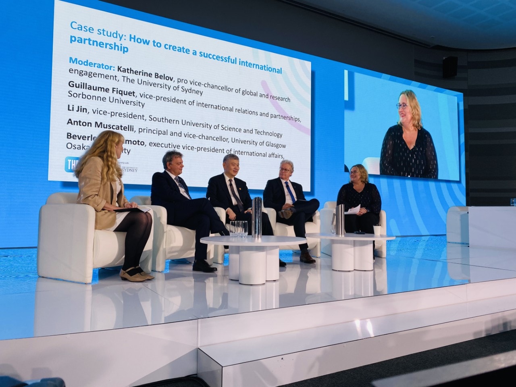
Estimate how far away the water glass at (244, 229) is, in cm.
269.1
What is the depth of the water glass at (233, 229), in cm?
271.1
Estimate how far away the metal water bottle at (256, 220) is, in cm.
277.3
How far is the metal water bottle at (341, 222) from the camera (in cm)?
330.9
